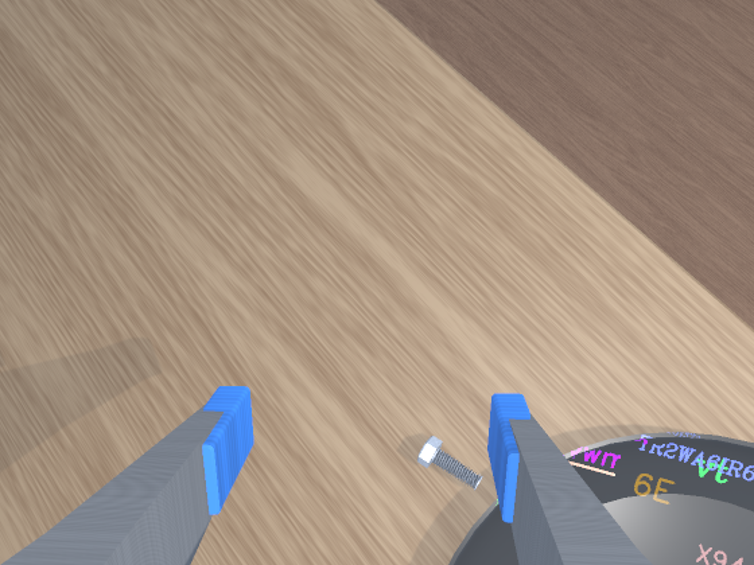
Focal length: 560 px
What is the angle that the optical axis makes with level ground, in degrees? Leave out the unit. 70
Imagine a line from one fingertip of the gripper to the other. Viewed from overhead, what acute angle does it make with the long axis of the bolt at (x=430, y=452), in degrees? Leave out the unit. 30
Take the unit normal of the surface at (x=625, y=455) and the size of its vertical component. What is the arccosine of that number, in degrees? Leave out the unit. 33
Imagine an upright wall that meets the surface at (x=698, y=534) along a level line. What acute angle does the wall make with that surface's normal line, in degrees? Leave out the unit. 0
